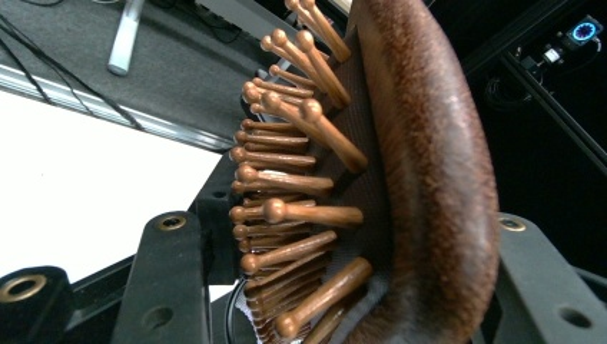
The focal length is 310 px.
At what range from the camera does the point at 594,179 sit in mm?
973

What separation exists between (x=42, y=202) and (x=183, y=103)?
46.96 inches

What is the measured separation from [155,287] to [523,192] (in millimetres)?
1330

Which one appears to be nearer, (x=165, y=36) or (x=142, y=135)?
(x=142, y=135)

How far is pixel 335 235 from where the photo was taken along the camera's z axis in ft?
0.250

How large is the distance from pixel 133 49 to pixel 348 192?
1.564m

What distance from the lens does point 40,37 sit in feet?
3.539

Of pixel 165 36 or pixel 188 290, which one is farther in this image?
pixel 165 36

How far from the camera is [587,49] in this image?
0.960 meters

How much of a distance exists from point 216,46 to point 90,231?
5.624 ft

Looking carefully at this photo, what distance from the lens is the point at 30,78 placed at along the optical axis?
0.975 meters

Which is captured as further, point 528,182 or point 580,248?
point 528,182

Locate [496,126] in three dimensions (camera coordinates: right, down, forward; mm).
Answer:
(735, -173, 1179)

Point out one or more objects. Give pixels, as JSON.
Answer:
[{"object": "brush", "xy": [421, 165]}]

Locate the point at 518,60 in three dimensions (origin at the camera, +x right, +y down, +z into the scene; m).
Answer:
(0.777, -0.401, 1.112)

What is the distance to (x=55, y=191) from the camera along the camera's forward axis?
273 mm

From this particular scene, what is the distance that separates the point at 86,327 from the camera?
0.063 m

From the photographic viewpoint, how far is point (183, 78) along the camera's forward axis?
1453 mm
